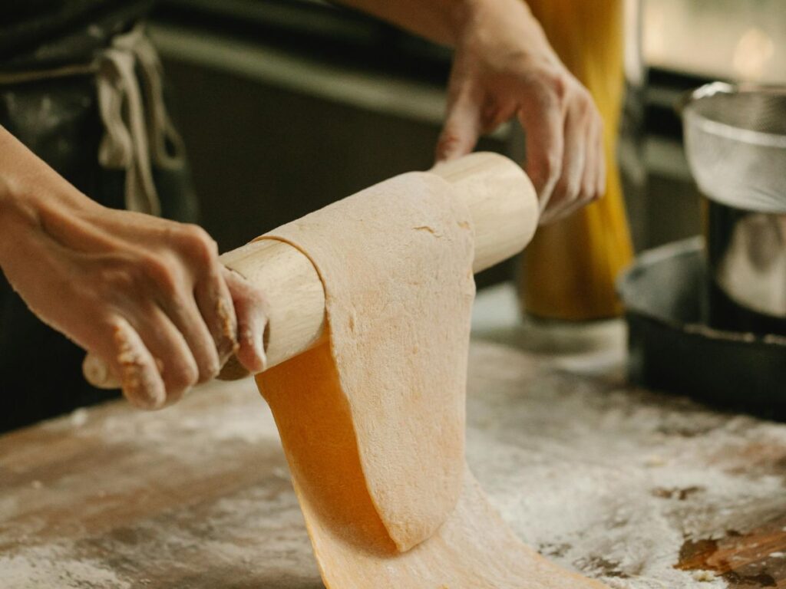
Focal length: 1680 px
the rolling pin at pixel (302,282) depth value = 1.13 m
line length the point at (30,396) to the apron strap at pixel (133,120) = 0.27 m
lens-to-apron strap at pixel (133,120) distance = 1.56 m
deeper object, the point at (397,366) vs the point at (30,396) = the point at (30,396)
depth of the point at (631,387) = 1.60 m
